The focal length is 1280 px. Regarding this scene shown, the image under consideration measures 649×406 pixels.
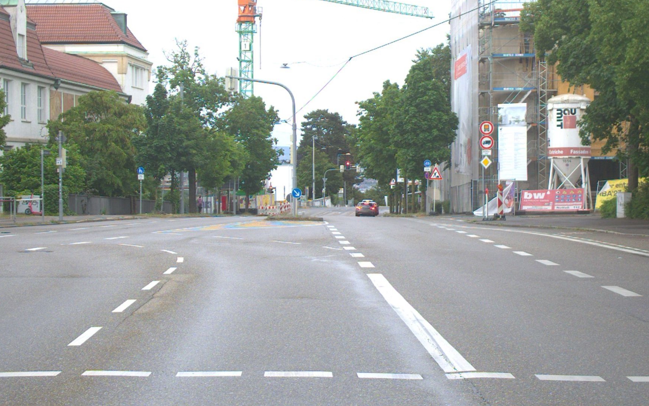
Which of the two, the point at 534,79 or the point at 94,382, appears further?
the point at 534,79

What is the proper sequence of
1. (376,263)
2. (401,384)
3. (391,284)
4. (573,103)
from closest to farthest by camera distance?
(401,384), (391,284), (376,263), (573,103)

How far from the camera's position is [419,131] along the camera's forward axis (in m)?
76.7

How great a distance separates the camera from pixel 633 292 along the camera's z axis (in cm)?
1814

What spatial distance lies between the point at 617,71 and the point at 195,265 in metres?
26.3

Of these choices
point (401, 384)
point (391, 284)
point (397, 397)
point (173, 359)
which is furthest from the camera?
point (391, 284)

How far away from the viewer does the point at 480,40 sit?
79459 millimetres

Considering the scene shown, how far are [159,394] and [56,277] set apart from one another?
37.4 ft

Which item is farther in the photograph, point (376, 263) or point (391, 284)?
point (376, 263)

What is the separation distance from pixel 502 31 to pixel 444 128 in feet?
24.9

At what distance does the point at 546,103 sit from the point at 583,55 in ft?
97.9

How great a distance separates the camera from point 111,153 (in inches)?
3141

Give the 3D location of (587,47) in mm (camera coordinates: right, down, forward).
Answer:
(9538, -5597, 46471)

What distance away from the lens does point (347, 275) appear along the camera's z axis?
20.6m

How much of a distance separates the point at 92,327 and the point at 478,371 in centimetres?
476

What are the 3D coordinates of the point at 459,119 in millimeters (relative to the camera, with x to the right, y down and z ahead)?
(8150, -4955, 77019)

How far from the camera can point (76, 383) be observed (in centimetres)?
940

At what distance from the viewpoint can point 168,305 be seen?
605 inches

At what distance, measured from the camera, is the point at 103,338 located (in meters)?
12.2

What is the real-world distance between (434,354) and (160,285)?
774cm

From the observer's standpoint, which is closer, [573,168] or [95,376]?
[95,376]

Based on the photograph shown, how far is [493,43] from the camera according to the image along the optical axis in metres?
77.9

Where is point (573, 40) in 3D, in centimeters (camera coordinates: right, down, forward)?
(1072, -695, 5524)
